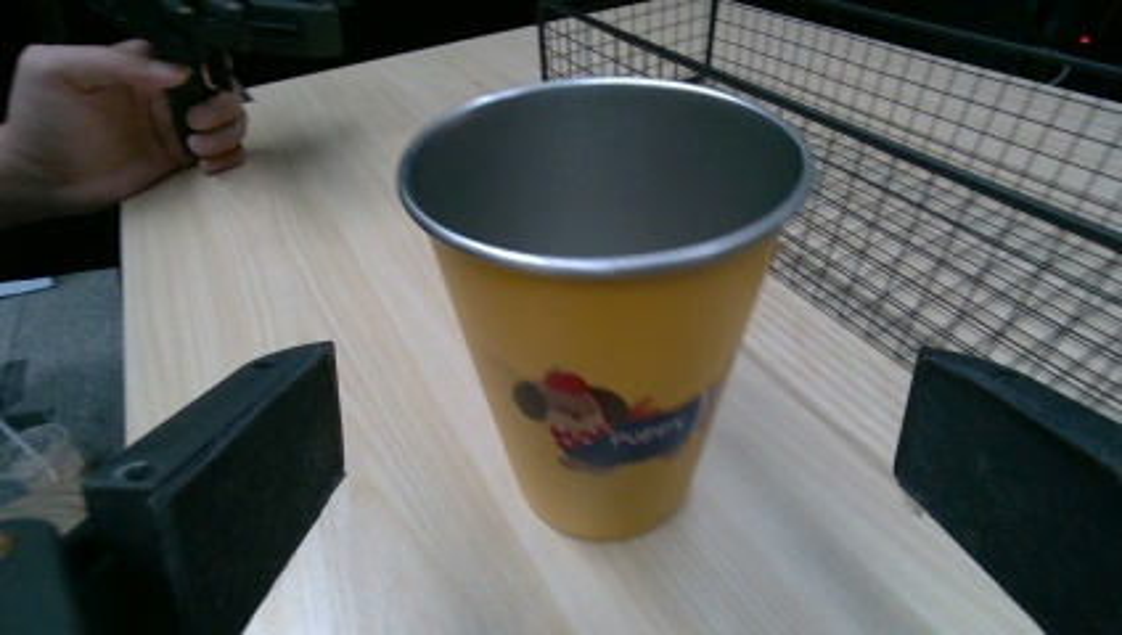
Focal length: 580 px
For my lab report, what is the width of the cup at (x=602, y=191) in metres? Number only.
0.072
How long is the cup at (x=602, y=191), as best you can tell in metres? Number only.
0.100
